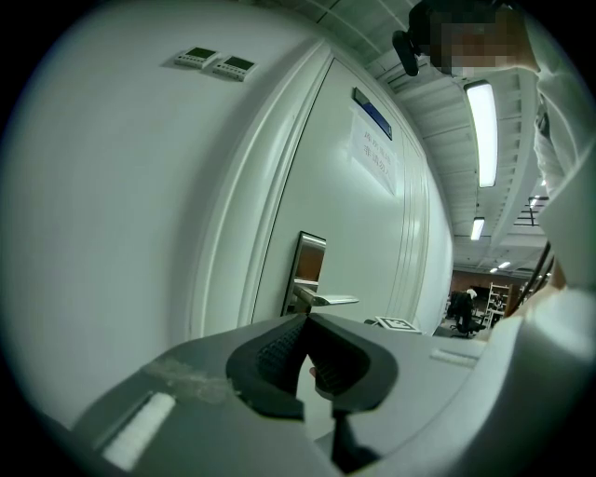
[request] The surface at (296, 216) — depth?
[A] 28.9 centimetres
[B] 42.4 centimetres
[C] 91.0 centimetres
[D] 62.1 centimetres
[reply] A
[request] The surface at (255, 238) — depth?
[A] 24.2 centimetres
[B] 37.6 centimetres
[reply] A
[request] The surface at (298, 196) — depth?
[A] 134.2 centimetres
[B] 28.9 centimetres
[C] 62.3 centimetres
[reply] B
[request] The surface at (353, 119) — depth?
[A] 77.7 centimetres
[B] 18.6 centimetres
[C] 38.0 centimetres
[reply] C
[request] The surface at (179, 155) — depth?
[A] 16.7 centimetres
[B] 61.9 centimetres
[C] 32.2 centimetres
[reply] A
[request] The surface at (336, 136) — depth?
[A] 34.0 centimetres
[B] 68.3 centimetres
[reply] A
